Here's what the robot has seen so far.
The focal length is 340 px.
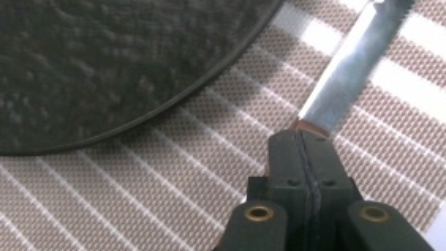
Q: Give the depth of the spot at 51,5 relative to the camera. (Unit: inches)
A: ~6.2 inches.
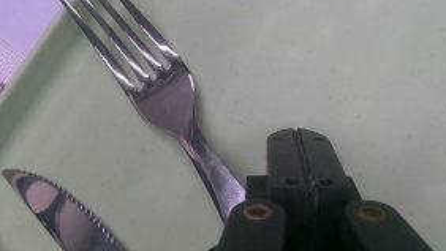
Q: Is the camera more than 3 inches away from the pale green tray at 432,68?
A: Yes.
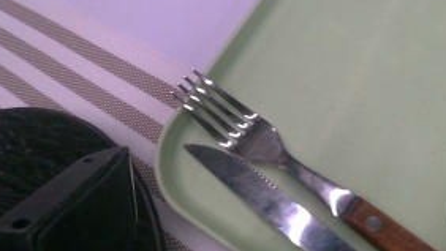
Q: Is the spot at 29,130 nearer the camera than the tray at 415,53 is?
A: No.
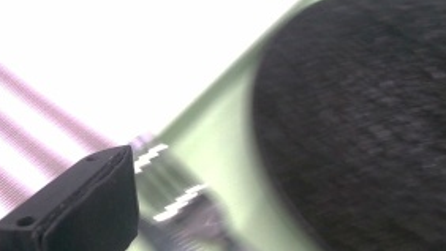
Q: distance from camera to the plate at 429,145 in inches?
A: ~6.8 inches.
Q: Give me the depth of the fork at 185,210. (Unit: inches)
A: ~6.7 inches.
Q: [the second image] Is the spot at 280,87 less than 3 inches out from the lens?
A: No.
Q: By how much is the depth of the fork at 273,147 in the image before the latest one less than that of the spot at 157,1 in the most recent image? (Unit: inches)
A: 4.1 inches.
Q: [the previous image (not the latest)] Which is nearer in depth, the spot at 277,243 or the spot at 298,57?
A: The spot at 277,243.
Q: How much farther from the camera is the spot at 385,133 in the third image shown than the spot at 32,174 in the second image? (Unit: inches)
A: 0.9 inches.
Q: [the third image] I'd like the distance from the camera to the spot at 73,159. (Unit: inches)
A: ~7.3 inches.
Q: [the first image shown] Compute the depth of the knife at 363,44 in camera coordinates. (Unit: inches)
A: ~5.1 inches.
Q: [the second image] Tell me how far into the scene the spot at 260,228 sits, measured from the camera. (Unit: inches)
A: ~2.5 inches.
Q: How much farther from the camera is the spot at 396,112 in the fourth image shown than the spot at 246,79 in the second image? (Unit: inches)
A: 2.4 inches.
